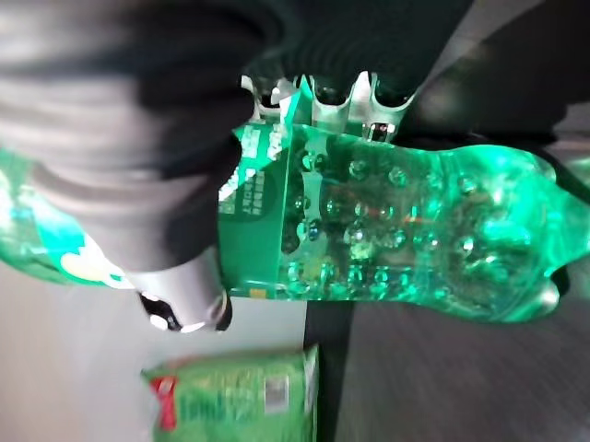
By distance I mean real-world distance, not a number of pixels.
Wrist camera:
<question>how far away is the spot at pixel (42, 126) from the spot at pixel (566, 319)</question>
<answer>0.188 m</answer>
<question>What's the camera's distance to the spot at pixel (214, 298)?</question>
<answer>0.093 m</answer>
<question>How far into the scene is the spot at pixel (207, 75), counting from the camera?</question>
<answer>0.050 m</answer>
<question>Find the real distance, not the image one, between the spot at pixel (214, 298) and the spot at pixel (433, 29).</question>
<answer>0.096 m</answer>
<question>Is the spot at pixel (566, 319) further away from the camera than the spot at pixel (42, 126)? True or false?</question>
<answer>true</answer>
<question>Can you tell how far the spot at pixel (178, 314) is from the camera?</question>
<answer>0.090 m</answer>
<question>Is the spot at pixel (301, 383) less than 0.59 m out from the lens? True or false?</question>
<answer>true</answer>
